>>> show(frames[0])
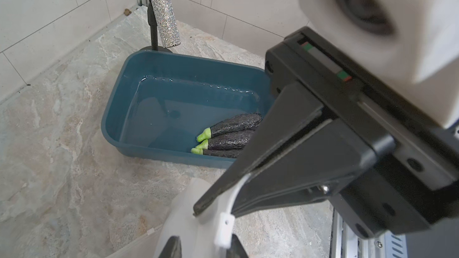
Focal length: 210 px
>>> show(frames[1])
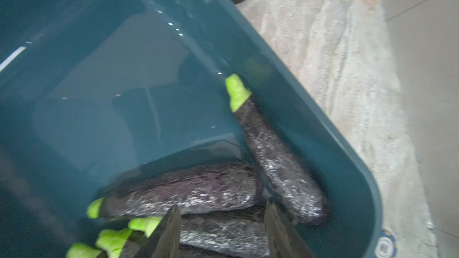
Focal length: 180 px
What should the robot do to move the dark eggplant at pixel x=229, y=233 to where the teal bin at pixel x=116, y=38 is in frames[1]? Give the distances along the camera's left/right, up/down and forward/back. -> 117 mm to the left, then 176 mm up, then 22 mm forward
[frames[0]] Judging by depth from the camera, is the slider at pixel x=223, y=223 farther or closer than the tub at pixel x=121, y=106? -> closer
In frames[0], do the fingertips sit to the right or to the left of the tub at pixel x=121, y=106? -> right
